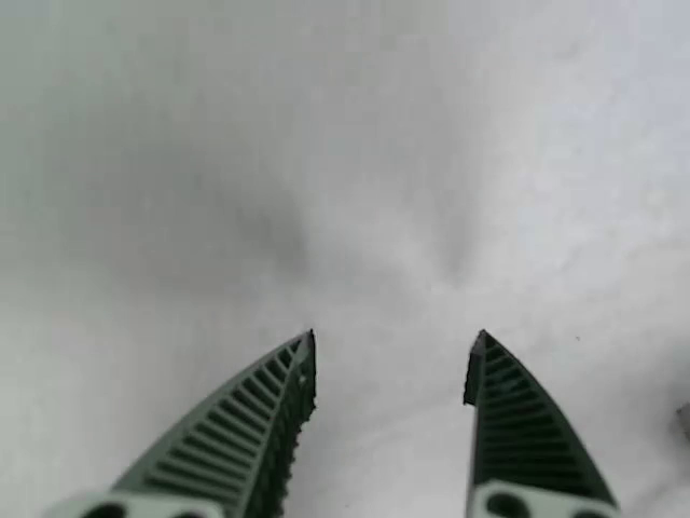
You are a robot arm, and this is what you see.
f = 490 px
Input: Tell me the distance from the viewpoint to pixel (218, 131). Report lengths in millimetres. Format: JSON
Output: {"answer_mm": 120}
Input: distance from camera to pixel (654, 86), in millimetres? Format: JSON
Output: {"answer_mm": 119}
Input: Give the depth of pixel (86, 221) relative to the camera. Report lengths in millimetres. Format: JSON
Output: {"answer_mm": 131}
Input: Please tell me the depth of pixel (447, 105) as seen from the camera. Report lengths in millimetres. Format: JSON
Output: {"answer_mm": 119}
Input: Can you tell how far pixel (171, 190) is from the camera, in millimetres? Format: JSON
Output: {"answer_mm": 127}
Input: How far does pixel (623, 226) lie from the point of view of this shot, in millimetres? Format: JSON
Output: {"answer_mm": 132}
